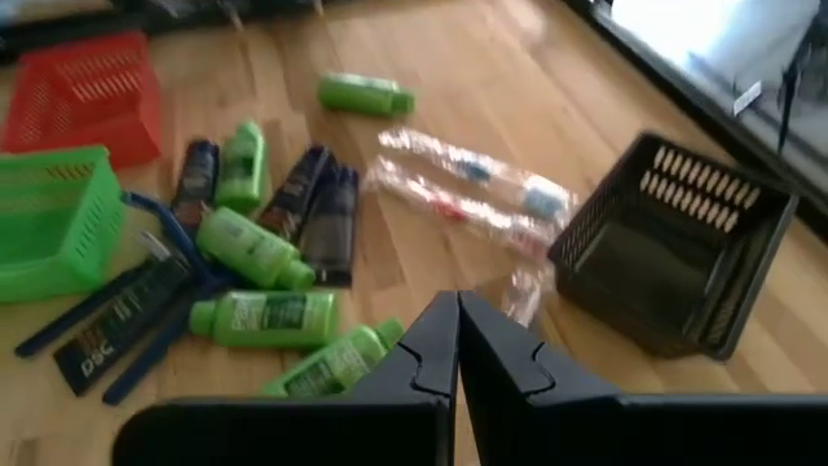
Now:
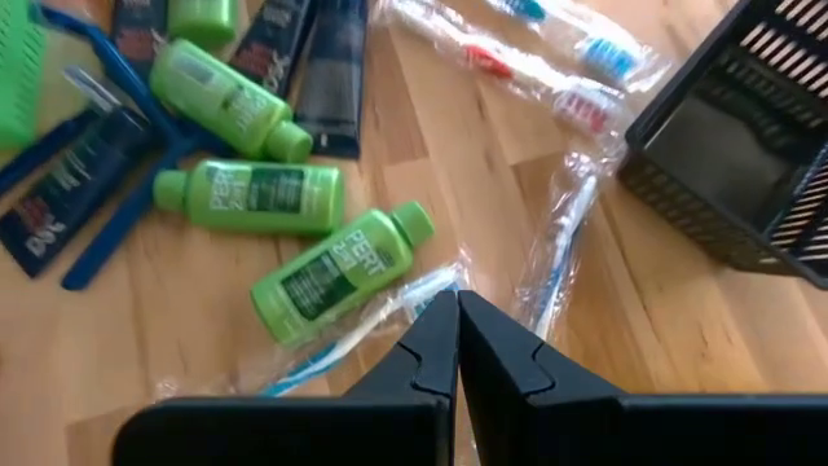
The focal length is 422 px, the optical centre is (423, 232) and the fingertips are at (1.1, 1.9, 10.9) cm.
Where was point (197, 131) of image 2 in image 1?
[226, 272]
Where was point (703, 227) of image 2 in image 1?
[627, 324]
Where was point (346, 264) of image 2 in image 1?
[337, 368]
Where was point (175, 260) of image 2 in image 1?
[197, 376]
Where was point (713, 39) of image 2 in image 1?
[608, 181]
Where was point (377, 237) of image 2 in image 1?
[363, 346]
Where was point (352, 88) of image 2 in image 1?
[346, 235]
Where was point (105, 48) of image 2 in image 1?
[167, 217]
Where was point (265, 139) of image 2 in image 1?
[279, 274]
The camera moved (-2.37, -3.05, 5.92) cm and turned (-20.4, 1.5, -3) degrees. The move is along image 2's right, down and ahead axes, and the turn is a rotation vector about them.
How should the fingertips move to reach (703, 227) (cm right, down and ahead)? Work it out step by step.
Match in image 1: (627, 324)
Lens distortion: small
Without the rotation = (627, 324) rotated by (20.4, -1.5, 3) degrees = (609, 182)
Parallax in x = 609 − 703 = -94 px
Pixels from centre = 609 − 423 = 186 px
Depth = (focal length × move right − pixels from centre × move ahead) ÷ parallax = (422 × (-2.37) − 186 × 5.92) ÷ (-94) = (-1000.14 − 1101.12) ÷ (-94) = -2101.26 ÷ (-94) = 22.4 cm
Right of the camera ≈ 15.1 cm
Down from the camera ≈ -0.3 cm
From the fingertips = (right, down, depth) − fingertips = (15.1, -0.3, 22.4) − (1.1, 1.9, 10.9) = (14.0, -2.2, 11.5) cm
Between the fingers? no
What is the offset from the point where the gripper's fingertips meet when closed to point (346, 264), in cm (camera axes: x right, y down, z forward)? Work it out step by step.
Match in image 1: (337, 368)
Lens distortion: small
Without the rotation = (337, 368) rotated by (20.4, -1.5, 3) degrees = (327, 209)
Parallax in y = 209 − 264 = -55 px
Pixels from centre = 209 − 232 = -23 px
Depth = (focal length × move down − pixels from centre × move ahead) ÷ parallax = (422 × (-3.05) − (-23) × 5.92) ÷ (-55) = (-1287.1 − (-136.16)) ÷ (-55) = -1150.94 ÷ (-55) = 20.9 cm
Right of the camera = (x − centre x) × depth ÷ focal length = (346 − 423) × 20.9 ÷ 422 = -3.8 cm
Down from the camera = (y − centre y) × depth ÷ focal length = (264 − 232) × 20.9 ÷ 422 = 1.6 cm
From the fingertips = (right, down, depth) − fingertips = (-3.8, 1.6, 20.9) − (1.1, 1.9, 10.9) = (-4.9, -0.3, 10.0) cm
Between the fingers? no
